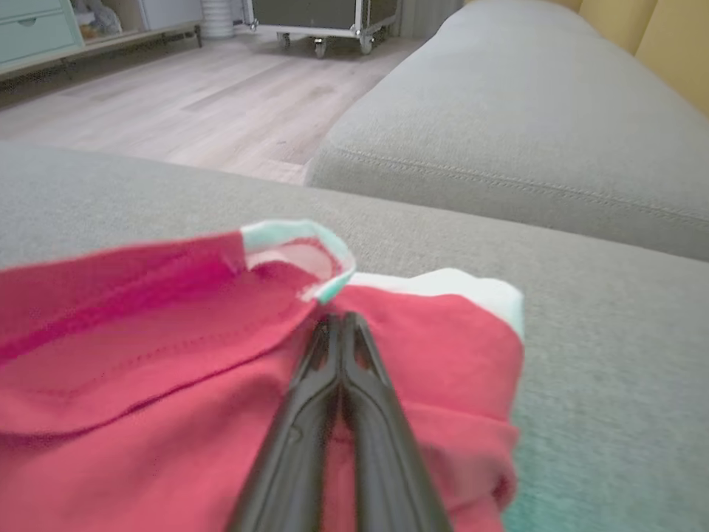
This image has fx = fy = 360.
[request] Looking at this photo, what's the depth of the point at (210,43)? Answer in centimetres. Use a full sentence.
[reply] The z-distance from the camera to the point at (210,43) is 269.2 centimetres.
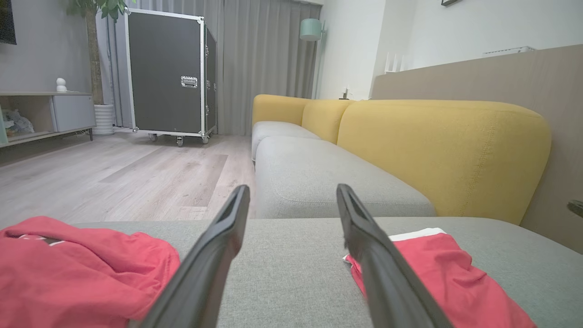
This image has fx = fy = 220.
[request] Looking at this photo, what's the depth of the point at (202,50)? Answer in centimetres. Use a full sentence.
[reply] The z-distance from the camera to the point at (202,50) is 218.8 centimetres.
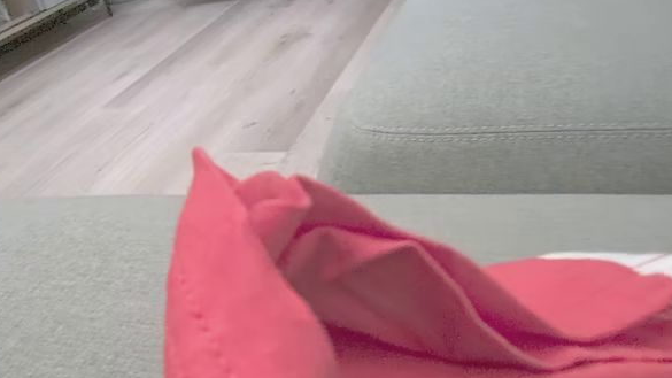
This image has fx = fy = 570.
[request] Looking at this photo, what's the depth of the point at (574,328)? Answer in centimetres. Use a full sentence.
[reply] The z-distance from the camera to the point at (574,328) is 17.4 centimetres.
